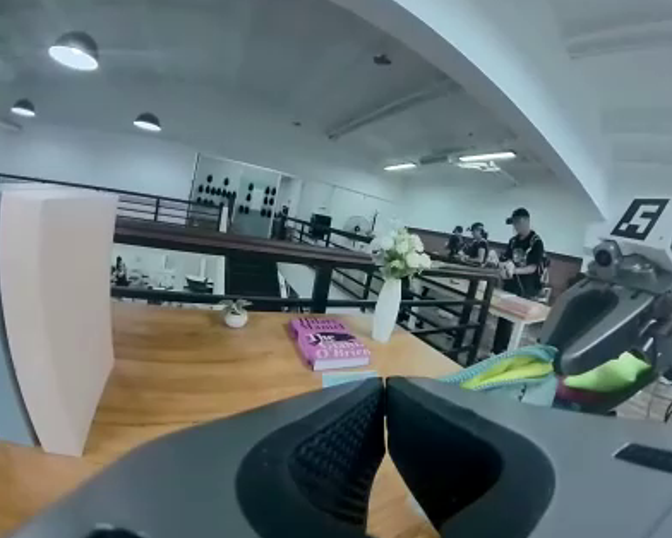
Can you tell me which is farther away, the spot at (477,86) or the spot at (175,101)? Answer in a sentence.
Answer: As for the spot at (477,86) and the spot at (175,101), the farther away is the spot at (175,101).
Where in the image do you see the pouch, and how far from the camera (in m)? (Use "N/A" if it's out of view.)
Answer: (523,370), 0.16m
